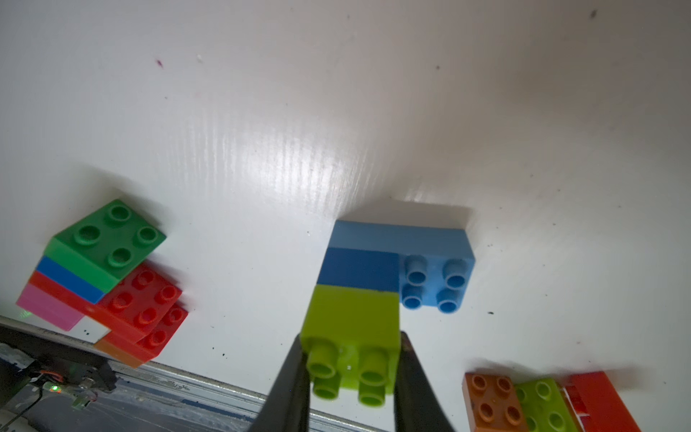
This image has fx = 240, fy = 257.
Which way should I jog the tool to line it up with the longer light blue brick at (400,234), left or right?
Right
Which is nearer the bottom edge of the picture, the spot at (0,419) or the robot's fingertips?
The spot at (0,419)
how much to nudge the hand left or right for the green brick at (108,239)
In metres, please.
Left: 0.122 metres
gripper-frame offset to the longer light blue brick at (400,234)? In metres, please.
Right: 0.023 metres; up: 0.029 metres; forward: 0.035 metres
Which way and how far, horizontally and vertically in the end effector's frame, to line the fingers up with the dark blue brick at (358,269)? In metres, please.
Right: 0.003 metres; up: 0.026 metres
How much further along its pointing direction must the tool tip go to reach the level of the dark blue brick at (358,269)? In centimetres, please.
1.4 centimetres
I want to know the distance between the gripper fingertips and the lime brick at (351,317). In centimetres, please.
2.4 centimetres
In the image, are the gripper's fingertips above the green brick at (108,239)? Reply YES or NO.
NO
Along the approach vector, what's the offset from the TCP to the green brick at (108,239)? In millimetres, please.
40 millimetres
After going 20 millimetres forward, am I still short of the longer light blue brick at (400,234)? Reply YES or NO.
YES
